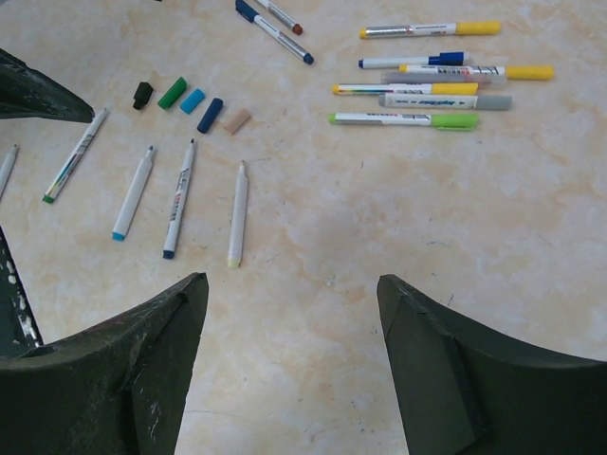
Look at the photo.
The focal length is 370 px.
To bring the tool in line with the yellow cap seen at x=489, y=27, nudge it right.
The scene depth at the green cap seen at x=465, y=122 is 34.6 centimetres.
The lateral move that lines the hand up with the green cap seen at x=465, y=122 is 15.6 centimetres right.
The pen seen at x=129, y=206 lies roughly 30.5 centimetres from the fingertips.
